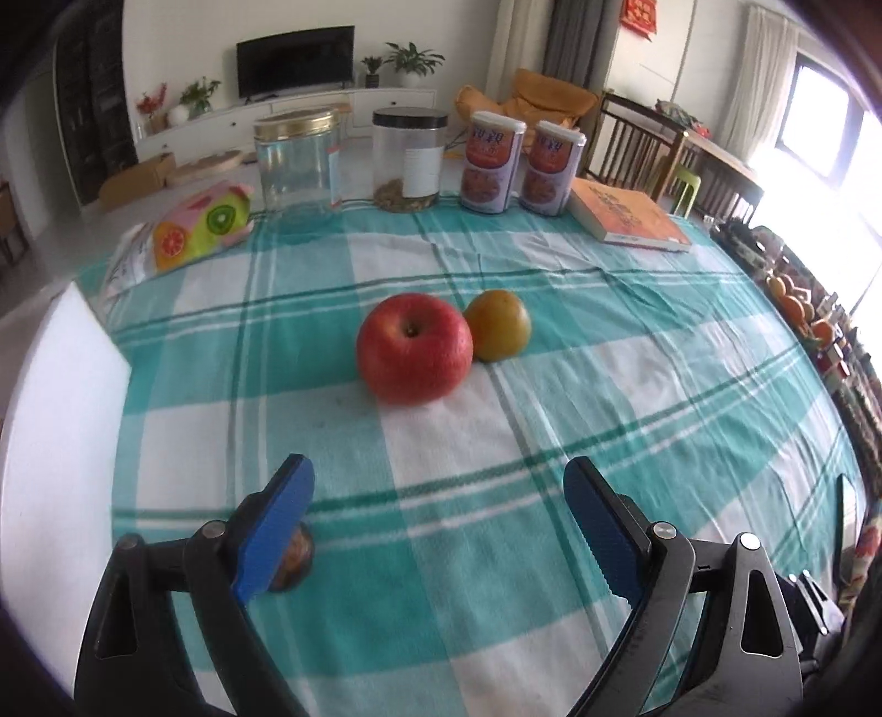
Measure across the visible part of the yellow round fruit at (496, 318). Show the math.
Real span ≈ 4.7 cm
Opposite edges: (489, 290), (507, 357)
Span in the image = √((507 - 489)² + (357 - 290)²) = 69 px
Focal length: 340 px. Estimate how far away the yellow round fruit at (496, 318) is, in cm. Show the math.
Distance = focal length × real span / span in the image = 340 × 4.7 / 69 = 23.2 cm
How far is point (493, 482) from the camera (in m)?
0.18
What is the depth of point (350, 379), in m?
0.22
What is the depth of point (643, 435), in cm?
21.2
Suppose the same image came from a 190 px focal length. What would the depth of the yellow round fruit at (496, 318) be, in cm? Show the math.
Distance = focal length × real span / span in the image = 190 × 4.7 / 69 = 12.9 cm
